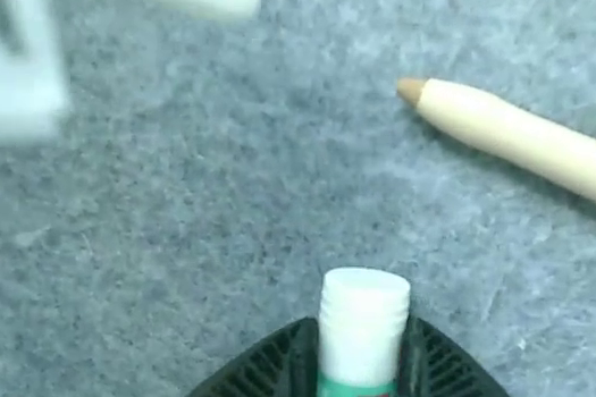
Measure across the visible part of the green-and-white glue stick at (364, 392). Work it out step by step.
Actual span ≈ 1.7 cm
Edge pixels: (317, 387), (394, 396)
Span in pixels = sqrt((394 - 317)^2 + (396 - 387)^2) = 78 px
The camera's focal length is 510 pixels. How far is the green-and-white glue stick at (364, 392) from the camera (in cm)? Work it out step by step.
Distance from the camera = focal length * actual span / span in pixels = 510 * 1.7 / 78 = 11.1 cm
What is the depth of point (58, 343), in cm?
14.9
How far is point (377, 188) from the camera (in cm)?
11.8
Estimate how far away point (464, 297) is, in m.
0.119
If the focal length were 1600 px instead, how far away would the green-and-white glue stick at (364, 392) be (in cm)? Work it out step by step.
Distance from the camera = focal length * actual span / span in pixels = 1600 * 1.7 / 78 = 34.9 cm
